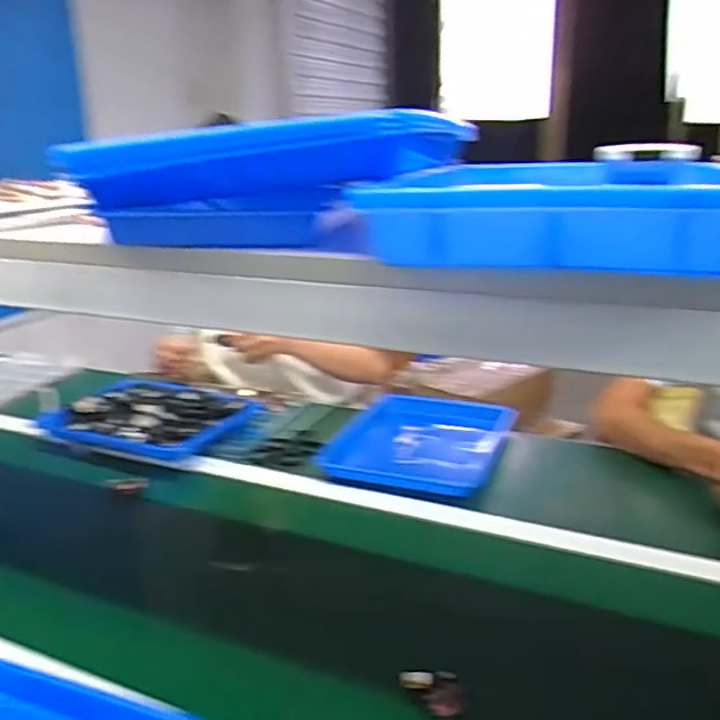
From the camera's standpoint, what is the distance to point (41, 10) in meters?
2.130

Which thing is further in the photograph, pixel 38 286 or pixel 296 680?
pixel 296 680

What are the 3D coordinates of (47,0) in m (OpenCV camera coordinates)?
(-0.944, -1.085, 2.138)

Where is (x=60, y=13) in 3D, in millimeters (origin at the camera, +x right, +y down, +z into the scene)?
(-920, -1063, 2171)

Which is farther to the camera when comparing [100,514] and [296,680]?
[100,514]

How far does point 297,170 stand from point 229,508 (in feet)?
2.731

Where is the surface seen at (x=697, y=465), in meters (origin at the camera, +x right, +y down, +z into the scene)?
(0.440, 0.138, 0.923)

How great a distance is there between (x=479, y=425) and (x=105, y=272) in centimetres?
74.2

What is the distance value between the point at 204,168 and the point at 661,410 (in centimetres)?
180.3

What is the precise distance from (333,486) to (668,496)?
0.508m

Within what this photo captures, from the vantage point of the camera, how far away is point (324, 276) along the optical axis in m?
0.462

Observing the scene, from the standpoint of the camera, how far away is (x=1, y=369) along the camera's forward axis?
4.728ft

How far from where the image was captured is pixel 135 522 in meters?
1.194

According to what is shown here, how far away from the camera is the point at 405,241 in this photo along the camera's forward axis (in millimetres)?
400

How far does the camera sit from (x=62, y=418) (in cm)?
117.3

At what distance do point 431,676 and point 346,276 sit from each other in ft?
1.300

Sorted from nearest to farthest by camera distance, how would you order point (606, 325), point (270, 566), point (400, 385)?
point (606, 325), point (270, 566), point (400, 385)

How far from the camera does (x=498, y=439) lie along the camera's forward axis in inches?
42.35

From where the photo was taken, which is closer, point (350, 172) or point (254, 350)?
point (350, 172)

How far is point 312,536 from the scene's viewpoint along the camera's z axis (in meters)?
1.116

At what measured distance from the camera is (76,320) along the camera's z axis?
2680 mm

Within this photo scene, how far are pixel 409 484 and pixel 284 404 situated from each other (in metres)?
0.405

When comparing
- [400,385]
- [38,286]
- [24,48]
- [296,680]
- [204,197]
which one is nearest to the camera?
[204,197]
